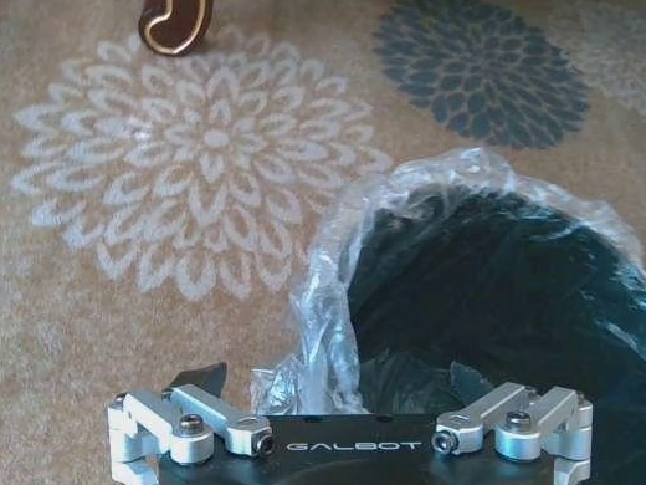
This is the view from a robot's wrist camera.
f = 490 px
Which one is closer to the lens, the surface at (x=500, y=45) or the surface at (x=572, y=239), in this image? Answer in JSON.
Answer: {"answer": "surface at (x=572, y=239)"}
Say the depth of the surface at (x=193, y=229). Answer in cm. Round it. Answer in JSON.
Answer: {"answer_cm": 55}
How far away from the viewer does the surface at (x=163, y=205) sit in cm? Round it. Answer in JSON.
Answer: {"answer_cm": 55}
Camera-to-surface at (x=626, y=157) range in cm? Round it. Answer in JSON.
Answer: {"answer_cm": 78}
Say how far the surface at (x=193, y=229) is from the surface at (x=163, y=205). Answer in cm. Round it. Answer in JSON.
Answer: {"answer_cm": 5}
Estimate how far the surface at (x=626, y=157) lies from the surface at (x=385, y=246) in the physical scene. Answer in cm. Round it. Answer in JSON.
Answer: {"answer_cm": 67}
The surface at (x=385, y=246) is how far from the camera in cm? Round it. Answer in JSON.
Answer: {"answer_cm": 30}
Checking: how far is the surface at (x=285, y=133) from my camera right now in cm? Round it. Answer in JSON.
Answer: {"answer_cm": 65}
